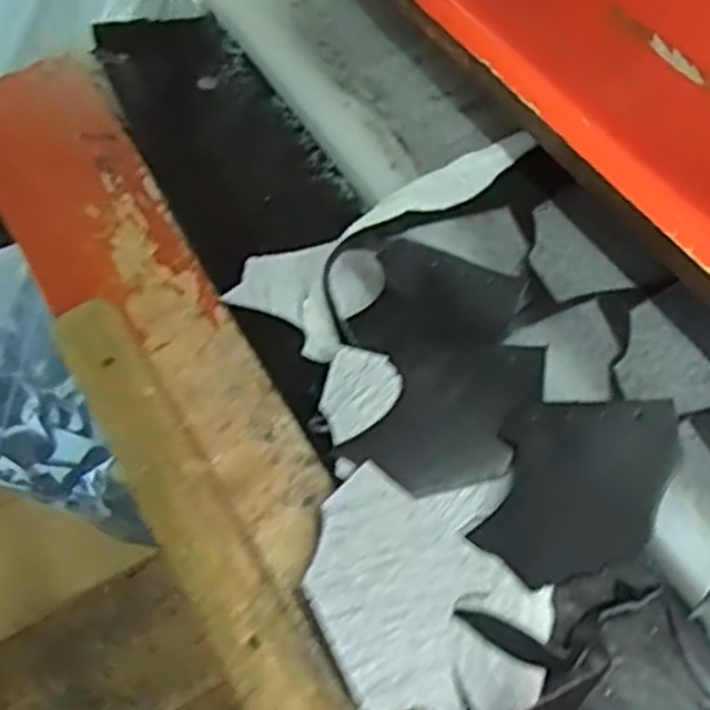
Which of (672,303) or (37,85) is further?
(37,85)

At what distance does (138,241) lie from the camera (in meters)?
0.61

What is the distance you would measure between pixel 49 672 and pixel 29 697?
0.04 meters

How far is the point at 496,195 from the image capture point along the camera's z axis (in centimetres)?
58.5

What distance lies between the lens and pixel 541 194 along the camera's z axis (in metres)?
0.58

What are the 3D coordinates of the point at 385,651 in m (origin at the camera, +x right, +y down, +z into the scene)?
(0.017, 0.153, 0.436)

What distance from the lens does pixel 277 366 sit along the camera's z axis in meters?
0.56

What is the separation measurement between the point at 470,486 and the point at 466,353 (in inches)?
3.31

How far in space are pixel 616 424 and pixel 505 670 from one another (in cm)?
15.3

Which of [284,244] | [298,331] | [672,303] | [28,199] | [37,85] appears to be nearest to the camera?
[672,303]

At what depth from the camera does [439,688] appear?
427mm

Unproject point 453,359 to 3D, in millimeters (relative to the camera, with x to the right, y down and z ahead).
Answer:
(65, 2, 524)

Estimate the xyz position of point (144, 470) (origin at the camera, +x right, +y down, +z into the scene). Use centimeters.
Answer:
(-11.5, 6.3, 46.7)

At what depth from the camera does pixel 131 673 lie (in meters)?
1.31

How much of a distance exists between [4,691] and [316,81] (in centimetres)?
104.7

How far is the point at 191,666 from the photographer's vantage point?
1332 mm

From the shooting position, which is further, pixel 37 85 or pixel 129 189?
pixel 37 85

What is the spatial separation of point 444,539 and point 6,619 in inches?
54.58

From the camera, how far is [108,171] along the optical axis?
644 mm

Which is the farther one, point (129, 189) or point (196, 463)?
point (129, 189)

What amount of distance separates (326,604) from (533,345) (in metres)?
0.20

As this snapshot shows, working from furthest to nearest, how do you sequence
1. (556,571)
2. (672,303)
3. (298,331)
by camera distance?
(298,331) → (672,303) → (556,571)

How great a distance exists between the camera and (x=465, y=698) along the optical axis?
42.1 centimetres
